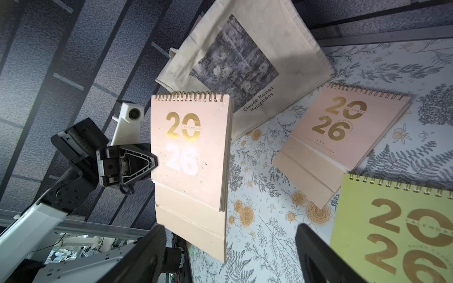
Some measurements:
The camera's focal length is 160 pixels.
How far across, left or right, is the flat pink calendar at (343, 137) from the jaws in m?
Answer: Right 0.211 m.
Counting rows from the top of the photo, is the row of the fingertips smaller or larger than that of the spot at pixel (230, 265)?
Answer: Smaller.
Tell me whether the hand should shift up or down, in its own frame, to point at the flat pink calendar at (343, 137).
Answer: Down.
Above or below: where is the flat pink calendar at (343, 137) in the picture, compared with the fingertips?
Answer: Above.
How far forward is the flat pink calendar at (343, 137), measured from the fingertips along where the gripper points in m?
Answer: Approx. 0.207 m.
